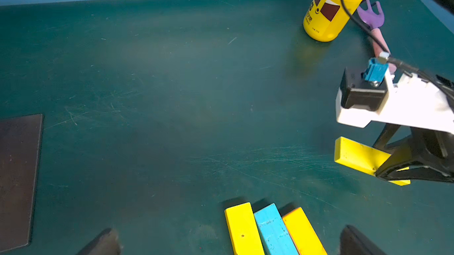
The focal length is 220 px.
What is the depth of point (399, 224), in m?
0.280
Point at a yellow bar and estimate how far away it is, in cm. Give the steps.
Location: (355, 155)
Edge pixels: (355, 169), (364, 144)
Apparent size = sqrt((364 - 355)**2 + (169 - 144)**2) = 27 px
True size ~ 3.0 cm
Depth = focal length * true size / apparent size = 220 * 3.0 / 27 = 24.4 cm
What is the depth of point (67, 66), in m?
0.313
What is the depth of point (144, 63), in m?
0.335
